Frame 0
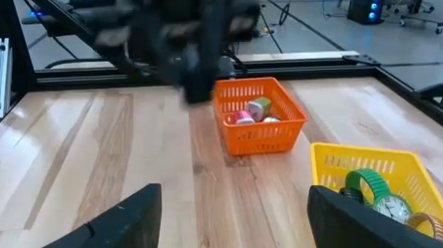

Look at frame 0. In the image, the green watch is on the right.
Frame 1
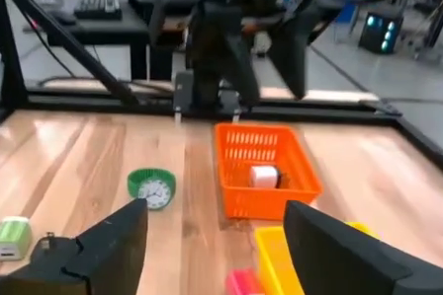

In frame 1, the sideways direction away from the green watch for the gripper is right.
